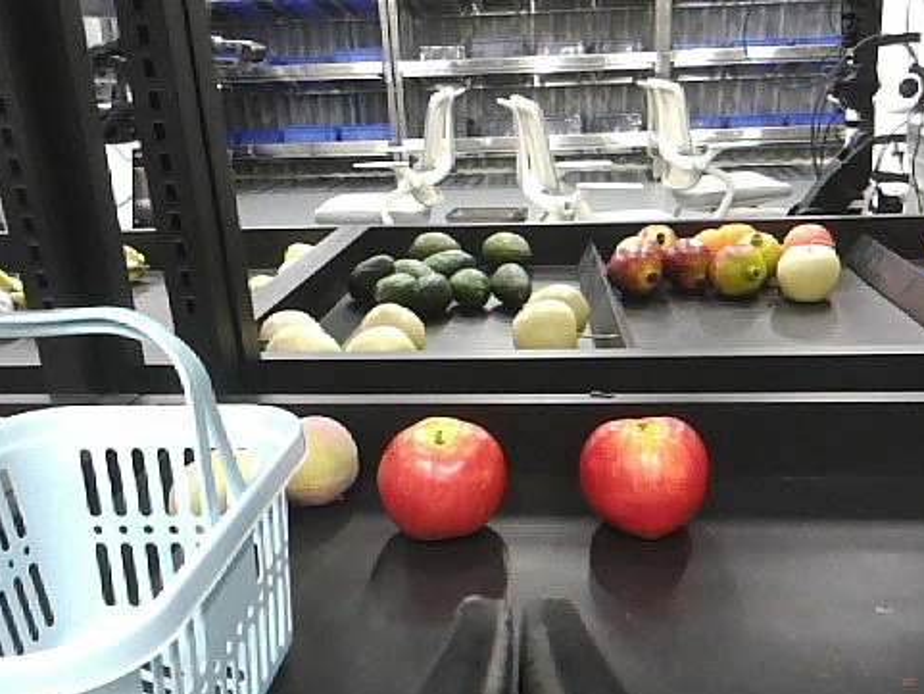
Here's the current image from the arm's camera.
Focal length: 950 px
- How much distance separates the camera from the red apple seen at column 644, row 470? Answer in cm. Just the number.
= 69.0
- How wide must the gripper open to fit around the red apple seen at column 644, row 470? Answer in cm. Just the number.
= 9.4
